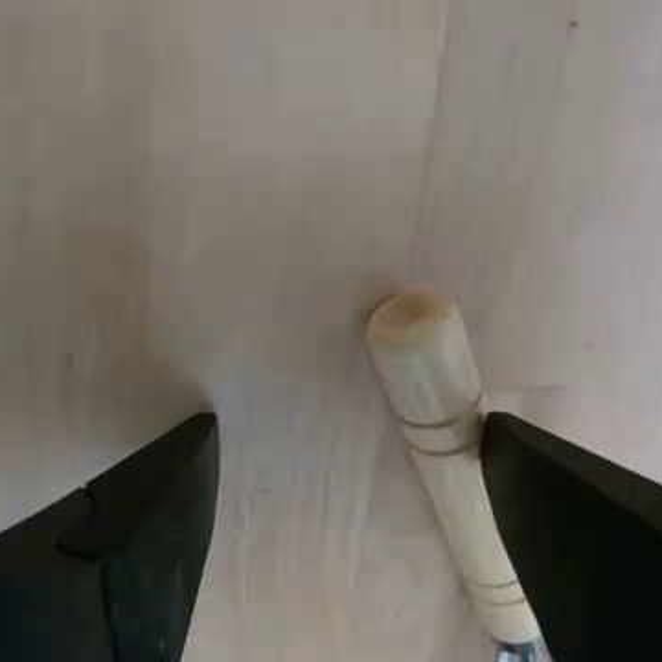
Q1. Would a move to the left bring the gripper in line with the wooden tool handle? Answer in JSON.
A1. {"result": false}

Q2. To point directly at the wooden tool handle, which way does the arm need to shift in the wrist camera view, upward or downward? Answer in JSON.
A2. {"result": "up"}

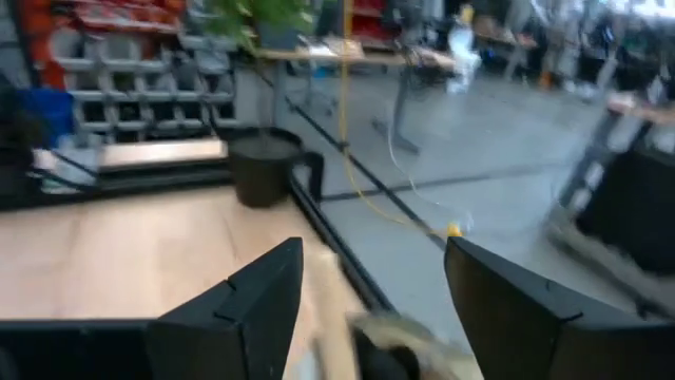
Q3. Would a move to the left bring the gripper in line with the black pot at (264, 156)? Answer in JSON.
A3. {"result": true}

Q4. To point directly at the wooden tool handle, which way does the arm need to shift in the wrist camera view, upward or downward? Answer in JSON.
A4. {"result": "down"}

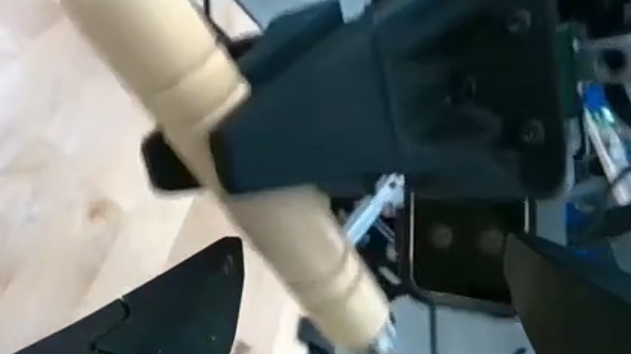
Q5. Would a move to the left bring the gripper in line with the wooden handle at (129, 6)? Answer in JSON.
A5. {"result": true}

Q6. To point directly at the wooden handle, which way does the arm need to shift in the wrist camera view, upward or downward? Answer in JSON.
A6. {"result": "up"}

